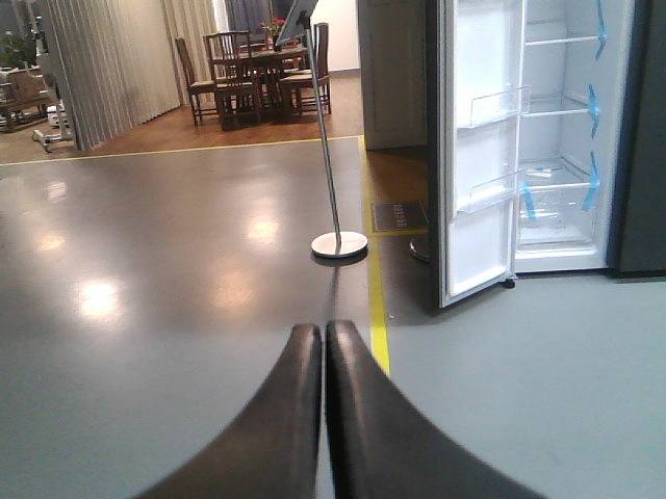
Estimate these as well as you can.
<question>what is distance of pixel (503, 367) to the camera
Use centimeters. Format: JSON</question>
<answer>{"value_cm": 151.5}</answer>
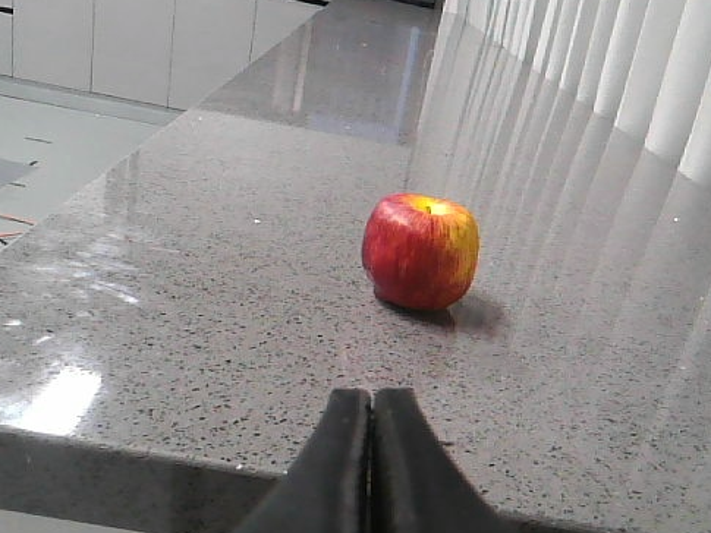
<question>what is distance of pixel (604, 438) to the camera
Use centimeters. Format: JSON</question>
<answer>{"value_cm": 35.2}</answer>
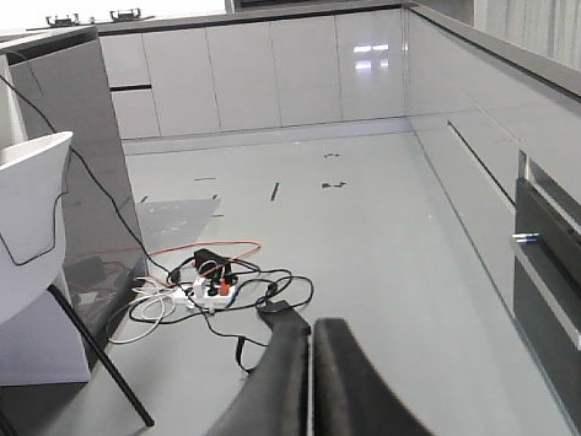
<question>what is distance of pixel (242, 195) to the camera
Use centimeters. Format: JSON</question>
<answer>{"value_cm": 307.7}</answer>
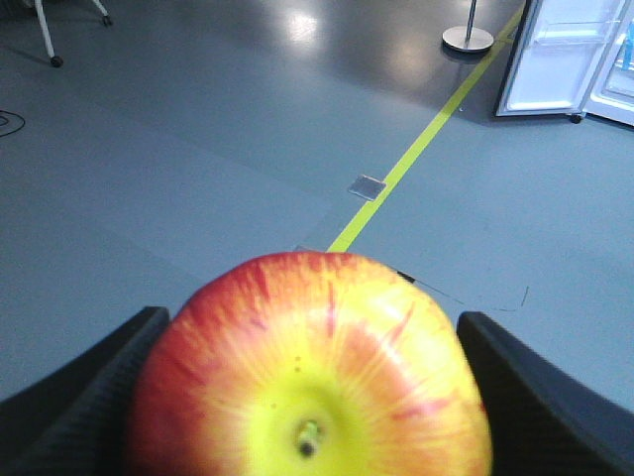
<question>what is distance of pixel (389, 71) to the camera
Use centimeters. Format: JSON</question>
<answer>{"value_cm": 253.2}</answer>
